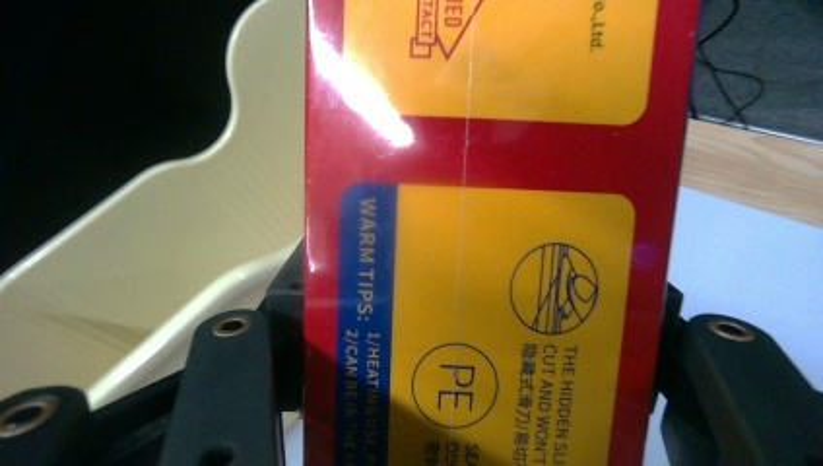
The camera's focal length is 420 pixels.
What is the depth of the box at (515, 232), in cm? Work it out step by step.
True span ≈ 5.8 cm
Edge pixels: (305, 226), (670, 238)
Span in pixels = √((670 − 305)² + (238 − 226)²) = 365 px
Distance from the camera = focal length × true span ÷ span in pixels = 420 × 5.8 ÷ 365 = 6.7 cm
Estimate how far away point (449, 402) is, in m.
0.072
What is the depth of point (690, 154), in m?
0.344
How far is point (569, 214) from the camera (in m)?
0.066
